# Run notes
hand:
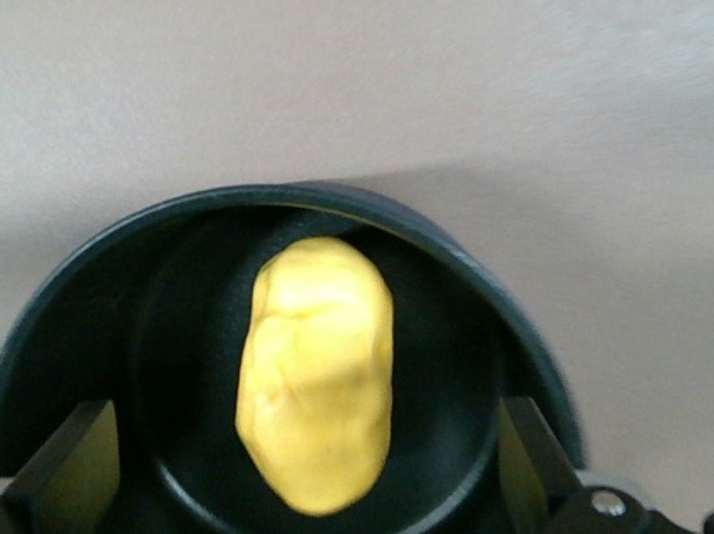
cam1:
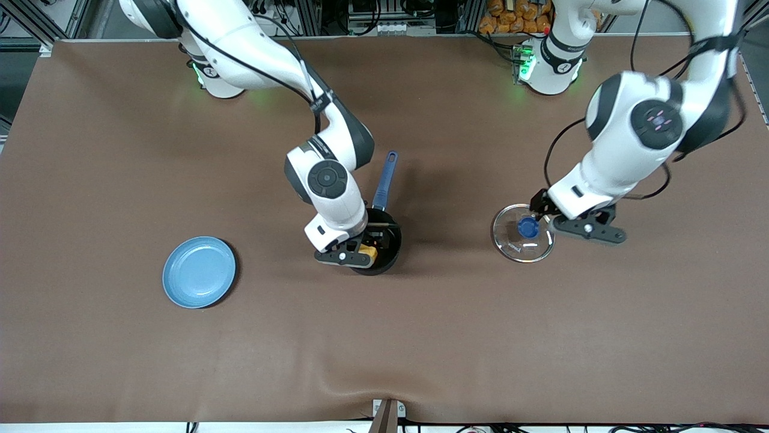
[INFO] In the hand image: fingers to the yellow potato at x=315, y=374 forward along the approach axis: 4.1 cm.
